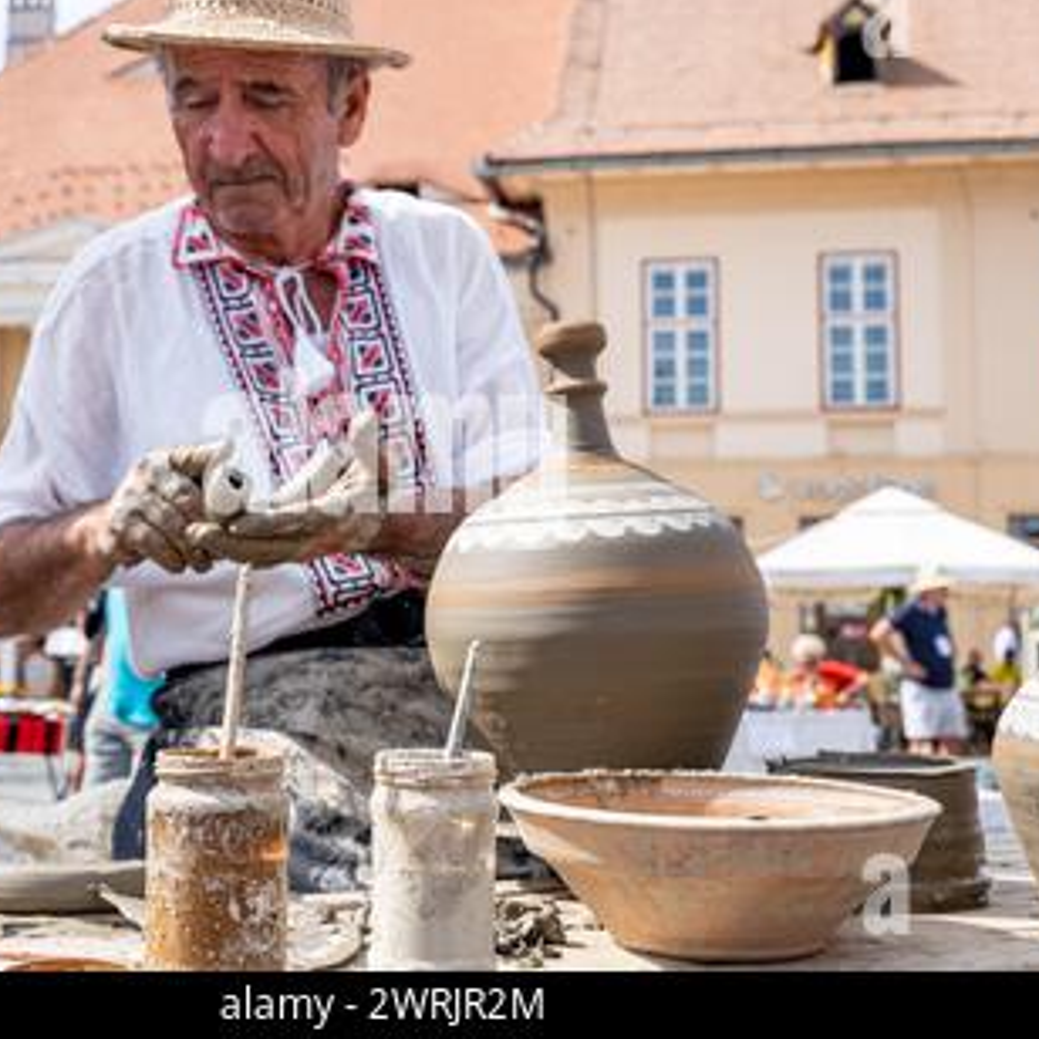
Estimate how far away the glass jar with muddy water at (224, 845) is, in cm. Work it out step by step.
Opposite edges: (216, 749), (216, 971)
Actual size ≈ 16.2 cm
Size in pixels = 971 − 749 = 222 px
Focal length ≈ 1600 px
Distance = focal length × actual size ÷ size in pixels = 1600 × 16.2 ÷ 222 = 116.8 cm
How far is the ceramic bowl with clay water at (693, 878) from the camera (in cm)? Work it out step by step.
Opposite edges: (504, 809), (940, 809)
Actual size ≈ 32.3 cm
Size in pixels = 940 − 504 = 436 px
Distance = focal length × actual size ÷ size in pixels = 1600 × 32.3 ÷ 436 = 118.5 cm
